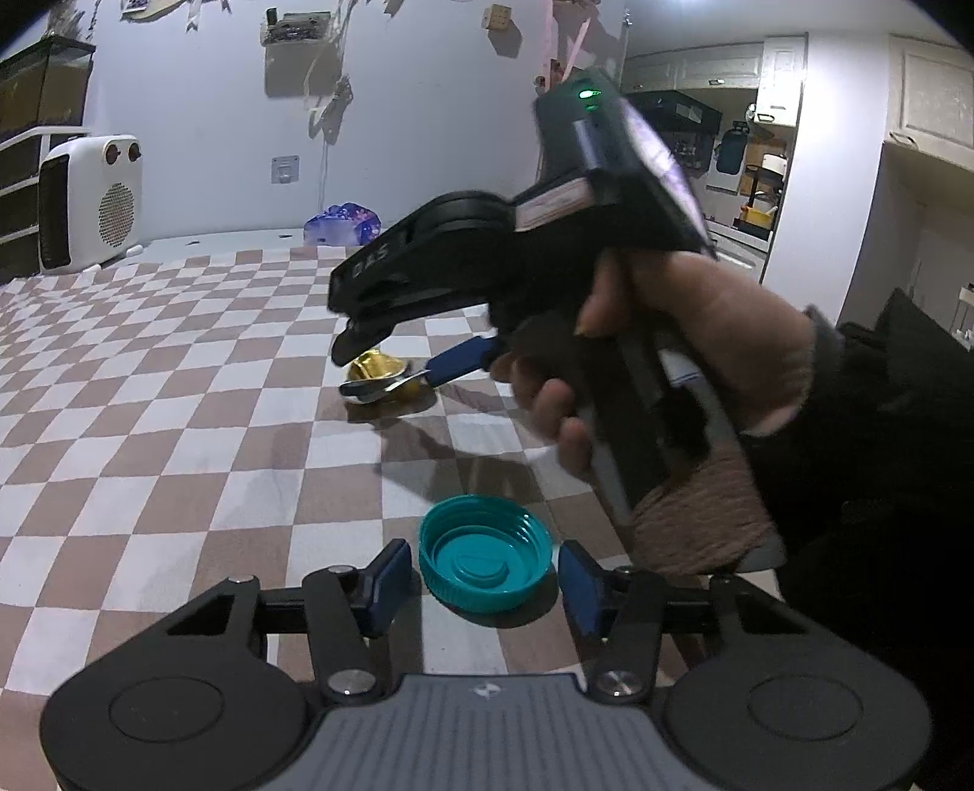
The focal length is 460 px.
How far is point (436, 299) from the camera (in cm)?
16.9
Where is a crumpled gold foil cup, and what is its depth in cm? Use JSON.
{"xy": [375, 363], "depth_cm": 26.7}
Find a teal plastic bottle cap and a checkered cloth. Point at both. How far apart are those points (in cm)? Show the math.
Teal plastic bottle cap: at (487, 560), depth ≈ 16.2 cm
Checkered cloth: at (183, 426), depth ≈ 21.9 cm
Gap in the image plane ≈ 18.1 cm
Depth gap = 21.9 - 16.2 = 5.7 cm
Straight-line distance = √(gap in the image plane² + depth gap²) = √(18.1² + 5.7²) = 19.0 cm
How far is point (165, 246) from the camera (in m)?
0.627
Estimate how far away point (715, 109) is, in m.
2.007
